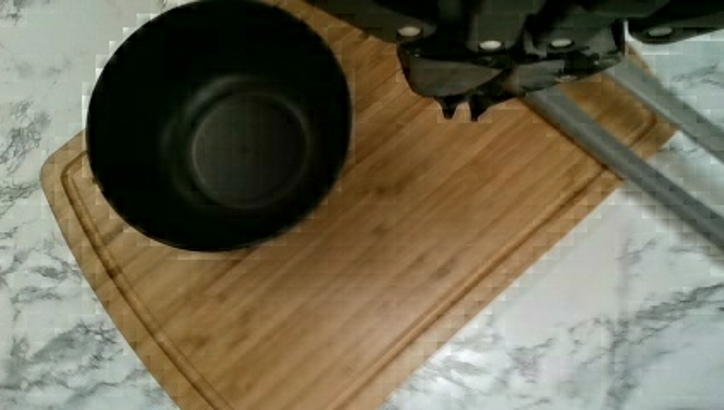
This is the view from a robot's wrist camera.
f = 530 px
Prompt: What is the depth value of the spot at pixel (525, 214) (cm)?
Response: approx. 37.9cm

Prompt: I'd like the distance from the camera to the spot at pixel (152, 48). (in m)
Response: approx. 0.358m

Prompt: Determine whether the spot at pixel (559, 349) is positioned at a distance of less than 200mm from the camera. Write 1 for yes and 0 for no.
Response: 0

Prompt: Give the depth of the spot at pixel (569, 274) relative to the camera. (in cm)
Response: approx. 38.2cm

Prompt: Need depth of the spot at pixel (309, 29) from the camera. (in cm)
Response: approx. 34.6cm

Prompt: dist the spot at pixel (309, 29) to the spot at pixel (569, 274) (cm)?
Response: approx. 24.9cm

